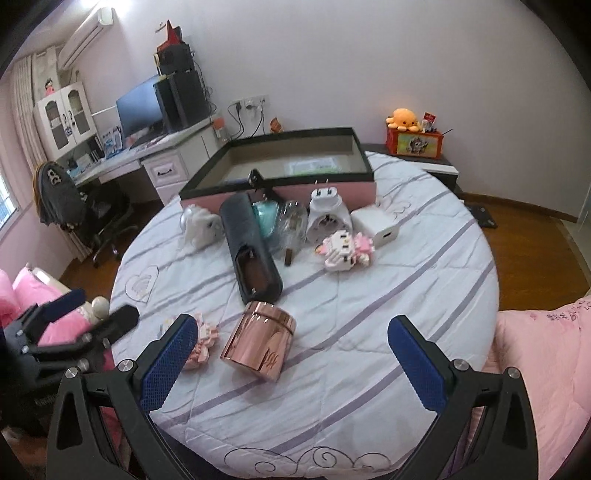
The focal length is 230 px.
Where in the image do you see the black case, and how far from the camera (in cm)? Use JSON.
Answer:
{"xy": [253, 247], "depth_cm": 23.5}

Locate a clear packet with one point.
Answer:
[314, 166]

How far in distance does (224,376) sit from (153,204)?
2.455m

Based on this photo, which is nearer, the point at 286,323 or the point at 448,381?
the point at 448,381

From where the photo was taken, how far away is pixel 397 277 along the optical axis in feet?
0.693

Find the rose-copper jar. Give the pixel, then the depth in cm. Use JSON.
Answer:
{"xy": [258, 341], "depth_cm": 15.3}

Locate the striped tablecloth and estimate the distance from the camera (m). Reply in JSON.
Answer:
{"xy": [388, 295], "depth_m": 0.199}

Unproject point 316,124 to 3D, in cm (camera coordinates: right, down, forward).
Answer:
(16.3, -83.7, 130.6)

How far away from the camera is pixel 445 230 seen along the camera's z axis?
0.246 m

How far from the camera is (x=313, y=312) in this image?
0.202 m

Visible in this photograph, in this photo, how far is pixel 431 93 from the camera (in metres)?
0.957

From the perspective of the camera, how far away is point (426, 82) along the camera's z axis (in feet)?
3.017

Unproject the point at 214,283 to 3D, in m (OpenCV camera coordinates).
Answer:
(-0.086, 0.034, 0.245)

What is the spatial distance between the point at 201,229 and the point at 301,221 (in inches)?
5.04

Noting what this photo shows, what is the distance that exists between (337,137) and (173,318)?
0.448 metres

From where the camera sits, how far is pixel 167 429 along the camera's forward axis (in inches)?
5.37

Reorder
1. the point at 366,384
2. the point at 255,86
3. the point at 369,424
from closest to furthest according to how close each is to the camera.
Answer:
the point at 369,424, the point at 366,384, the point at 255,86

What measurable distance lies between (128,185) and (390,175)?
2.571 m

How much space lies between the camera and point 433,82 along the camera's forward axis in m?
0.902

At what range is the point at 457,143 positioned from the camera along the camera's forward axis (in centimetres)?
113.0

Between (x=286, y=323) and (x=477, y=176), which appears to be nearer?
(x=286, y=323)

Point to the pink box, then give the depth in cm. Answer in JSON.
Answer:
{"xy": [362, 193], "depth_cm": 27.8}
